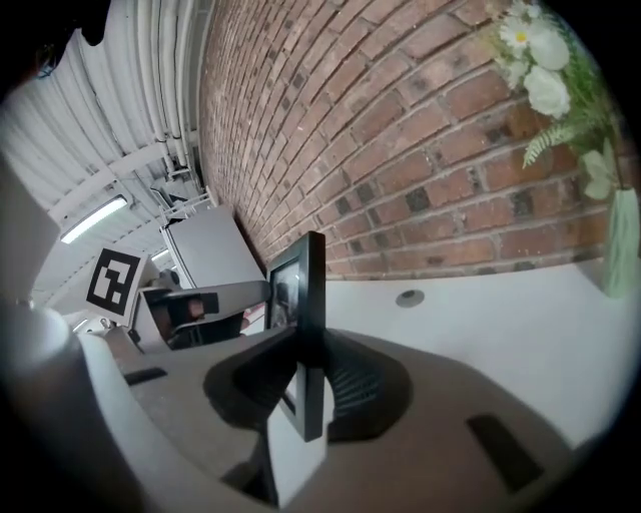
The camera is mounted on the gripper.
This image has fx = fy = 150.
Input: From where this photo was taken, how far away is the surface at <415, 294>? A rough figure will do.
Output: 27 centimetres
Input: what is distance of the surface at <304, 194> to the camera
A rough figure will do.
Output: 47 centimetres
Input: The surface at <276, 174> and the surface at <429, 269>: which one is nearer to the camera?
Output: the surface at <429, 269>
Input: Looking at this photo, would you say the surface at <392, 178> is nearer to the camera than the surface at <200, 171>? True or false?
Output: true
